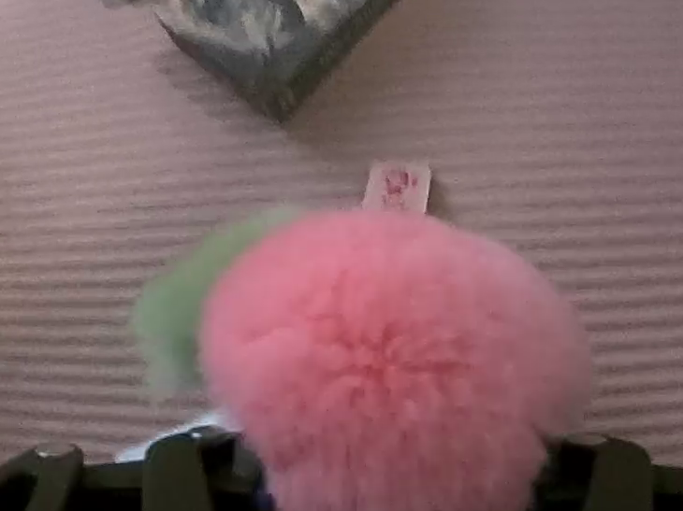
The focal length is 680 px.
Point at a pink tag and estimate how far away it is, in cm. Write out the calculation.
Position in the image: (399, 187)
Endpoints: (368, 184), (430, 189)
Apparent span = √((430 − 368)² + (189 − 184)²) = 62 px
Physical span ≈ 1.7 cm
Distance from the camera = focal length × physical span / apparent span = 680 × 1.7 / 62 = 18.6 cm
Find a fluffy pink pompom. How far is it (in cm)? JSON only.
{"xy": [393, 360], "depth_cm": 9.3}
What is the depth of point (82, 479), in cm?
7.9
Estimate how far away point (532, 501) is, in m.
0.091
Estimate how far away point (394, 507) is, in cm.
8.5
